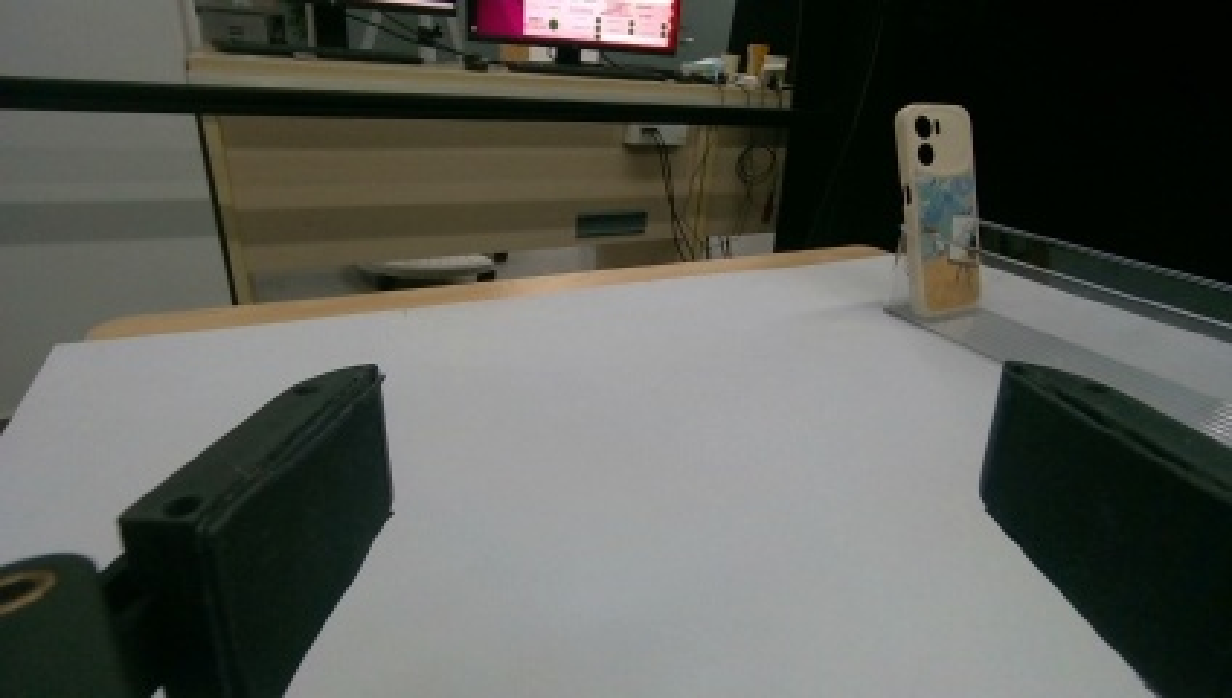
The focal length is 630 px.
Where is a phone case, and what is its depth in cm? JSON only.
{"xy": [934, 143], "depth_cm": 49.8}
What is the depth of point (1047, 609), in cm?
23.7
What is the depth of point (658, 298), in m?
0.519
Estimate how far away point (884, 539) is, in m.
0.268
